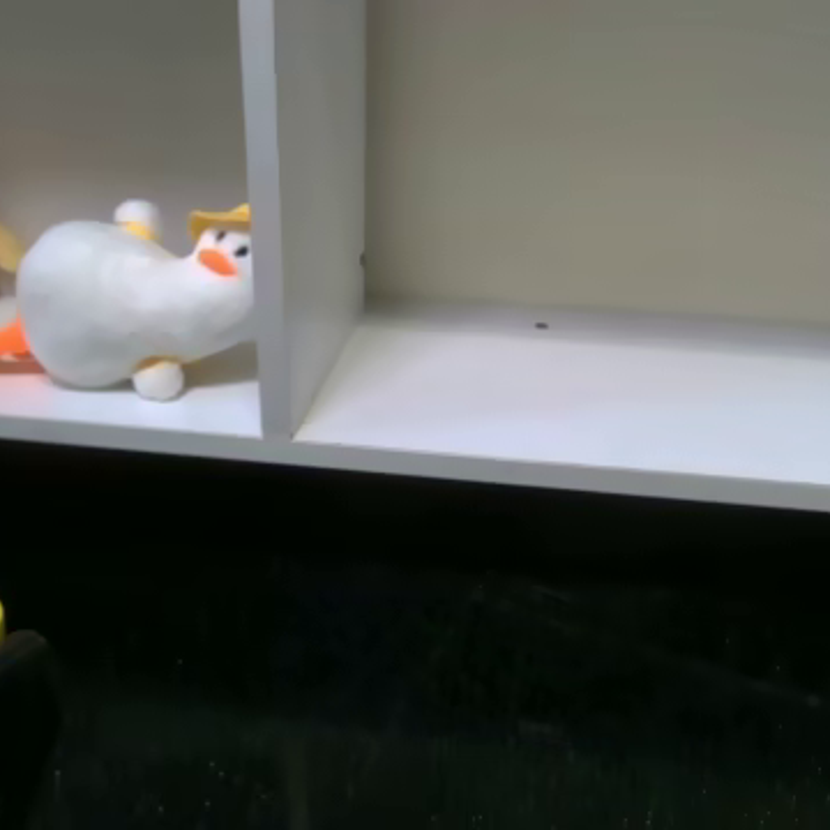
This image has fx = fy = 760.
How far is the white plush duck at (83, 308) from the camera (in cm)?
34.3
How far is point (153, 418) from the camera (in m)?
0.336
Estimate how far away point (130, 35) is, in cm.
41.2
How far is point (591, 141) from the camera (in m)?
0.444
